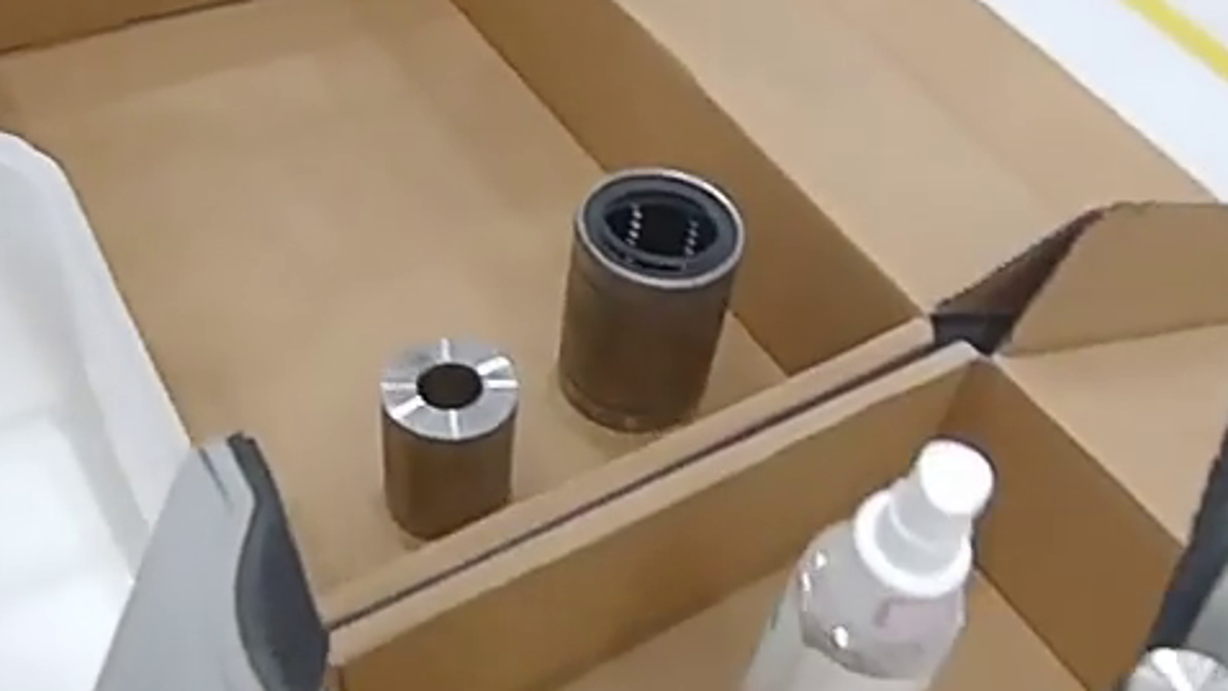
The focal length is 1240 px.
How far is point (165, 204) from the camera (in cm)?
43.4
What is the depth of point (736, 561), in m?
0.371
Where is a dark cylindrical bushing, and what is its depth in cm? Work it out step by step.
Position in the image: (653, 265)
Endpoints: (567, 287), (724, 314)
Size in pixels = √((724 - 567)² + (314 - 287)²) = 159 px
True size ≈ 4.8 cm
Distance = focal length · true size / size in pixels = 1240 · 4.8 / 159 = 37.4 cm
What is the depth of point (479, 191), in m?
0.471
